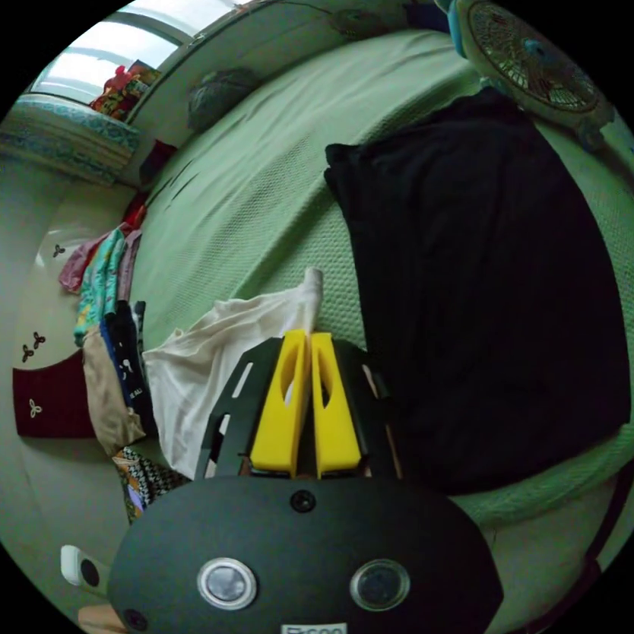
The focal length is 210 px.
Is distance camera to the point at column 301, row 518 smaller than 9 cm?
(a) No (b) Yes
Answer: b
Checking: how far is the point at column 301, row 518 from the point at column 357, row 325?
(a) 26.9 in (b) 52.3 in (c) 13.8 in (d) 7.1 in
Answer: d
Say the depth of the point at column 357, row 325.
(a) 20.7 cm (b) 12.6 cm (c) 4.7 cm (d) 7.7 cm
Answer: a
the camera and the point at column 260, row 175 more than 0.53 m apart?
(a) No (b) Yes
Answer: a
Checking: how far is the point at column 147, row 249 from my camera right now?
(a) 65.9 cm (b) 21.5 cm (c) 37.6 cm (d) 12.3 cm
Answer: a
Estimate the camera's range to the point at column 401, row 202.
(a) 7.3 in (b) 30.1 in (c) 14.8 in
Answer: a
